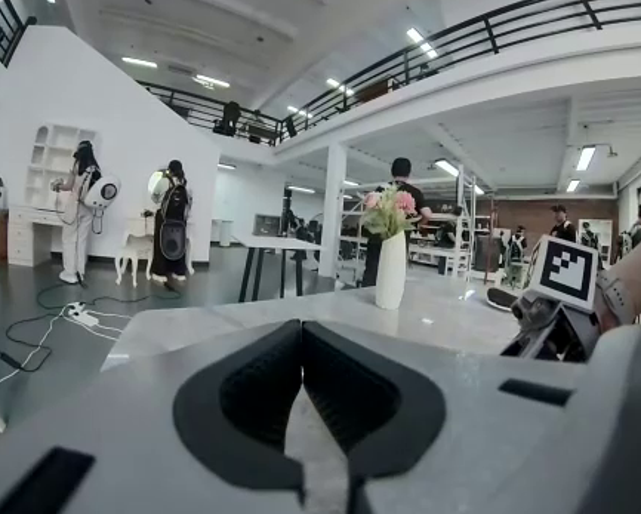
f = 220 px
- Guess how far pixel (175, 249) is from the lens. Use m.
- Maybe 2.347 meters.
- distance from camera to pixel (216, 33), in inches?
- About 141.4 inches from the camera.
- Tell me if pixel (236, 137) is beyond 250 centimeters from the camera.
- Yes.
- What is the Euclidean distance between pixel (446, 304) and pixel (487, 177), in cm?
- About 577.6 centimeters apart.
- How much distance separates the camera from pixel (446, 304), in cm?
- I'd estimate 61.7 centimeters.
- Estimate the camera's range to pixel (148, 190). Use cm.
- 250.2 centimeters.
